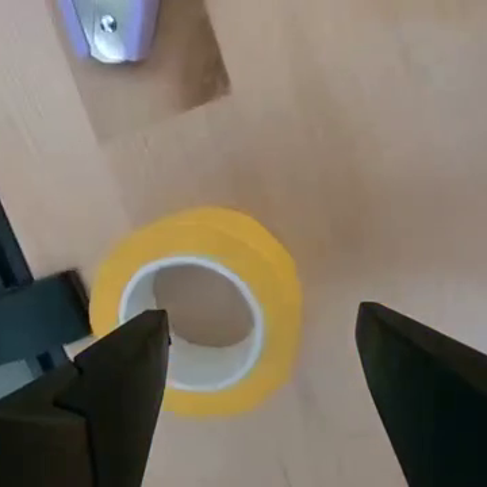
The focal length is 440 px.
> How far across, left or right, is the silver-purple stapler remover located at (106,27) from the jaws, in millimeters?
43 millimeters left or so.
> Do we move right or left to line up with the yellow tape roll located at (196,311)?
It's left for the yellow tape roll located at (196,311).
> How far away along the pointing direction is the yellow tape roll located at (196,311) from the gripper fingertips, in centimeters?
Still 4.2 centimeters.
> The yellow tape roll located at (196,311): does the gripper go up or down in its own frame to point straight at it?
For pointing at the yellow tape roll located at (196,311), the required vertical shift in the tool frame is down.
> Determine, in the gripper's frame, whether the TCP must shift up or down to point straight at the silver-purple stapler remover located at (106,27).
In the gripper frame, the vertical direction toward the silver-purple stapler remover located at (106,27) is up.
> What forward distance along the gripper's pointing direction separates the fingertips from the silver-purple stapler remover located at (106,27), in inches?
Around 1.6 inches to go.
